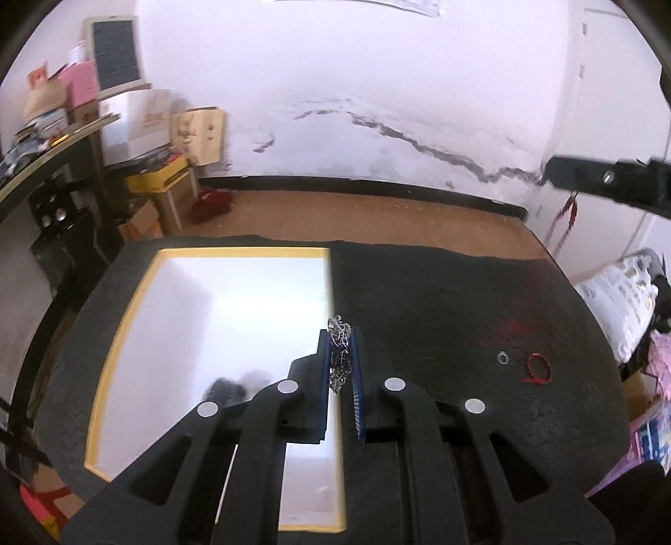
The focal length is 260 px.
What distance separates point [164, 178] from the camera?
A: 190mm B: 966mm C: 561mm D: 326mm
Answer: B
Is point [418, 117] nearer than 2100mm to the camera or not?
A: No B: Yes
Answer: B
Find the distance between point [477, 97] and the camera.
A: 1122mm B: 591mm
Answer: A
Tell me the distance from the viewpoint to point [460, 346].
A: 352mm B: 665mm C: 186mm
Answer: A
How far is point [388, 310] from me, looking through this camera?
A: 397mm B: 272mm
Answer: A
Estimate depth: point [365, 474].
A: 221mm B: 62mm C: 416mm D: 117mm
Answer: A
